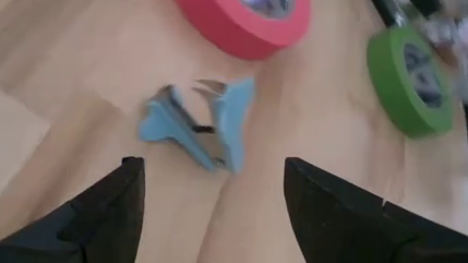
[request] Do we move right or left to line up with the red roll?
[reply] Right.
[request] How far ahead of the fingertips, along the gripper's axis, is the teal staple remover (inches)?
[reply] Roughly 2.0 inches.
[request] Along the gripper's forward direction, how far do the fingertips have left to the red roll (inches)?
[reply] Roughly 4.7 inches.
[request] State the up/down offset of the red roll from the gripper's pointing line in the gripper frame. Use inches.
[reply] 1.1 inches up.
